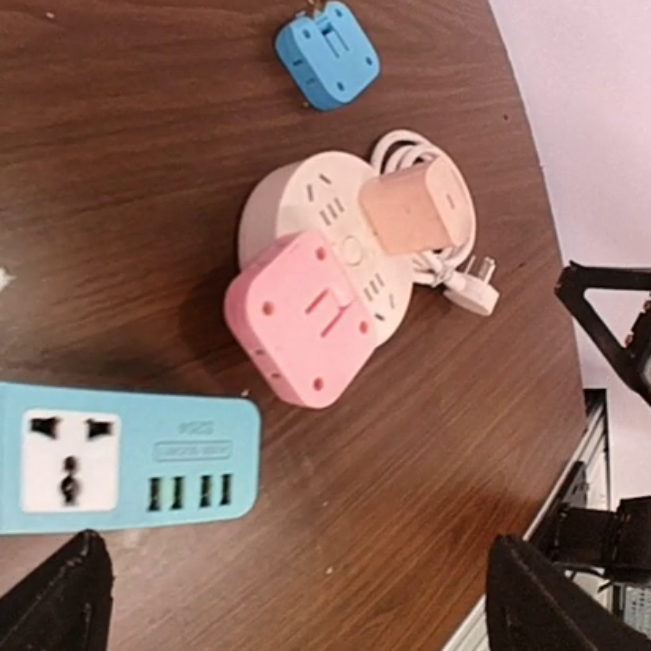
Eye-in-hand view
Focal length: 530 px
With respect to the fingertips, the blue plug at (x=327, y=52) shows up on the right side of the frame.
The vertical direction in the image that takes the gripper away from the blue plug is down.
